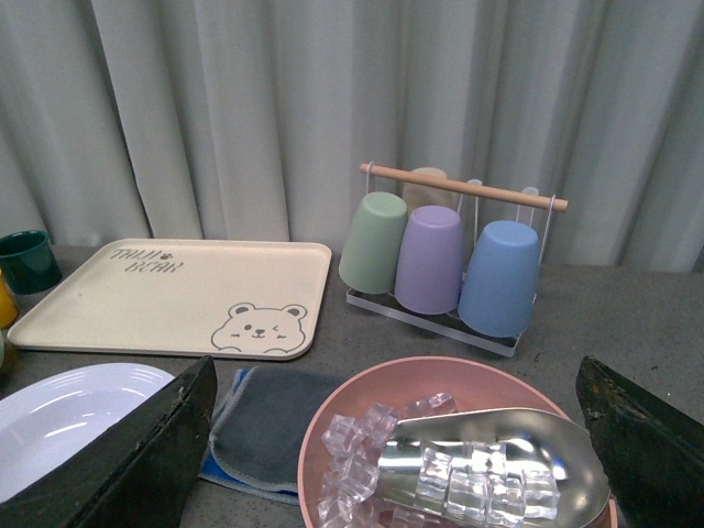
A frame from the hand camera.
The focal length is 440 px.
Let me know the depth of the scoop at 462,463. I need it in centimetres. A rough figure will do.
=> The camera is 30 centimetres from the scoop at 462,463.
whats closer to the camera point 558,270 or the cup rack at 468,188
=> The cup rack at 468,188.
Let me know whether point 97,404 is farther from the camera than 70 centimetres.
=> No.
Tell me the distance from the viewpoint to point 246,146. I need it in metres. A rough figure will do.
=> That's 0.63 metres.
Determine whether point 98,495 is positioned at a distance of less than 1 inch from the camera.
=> No.
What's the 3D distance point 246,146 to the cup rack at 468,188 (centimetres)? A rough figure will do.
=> Somewhere around 32 centimetres.
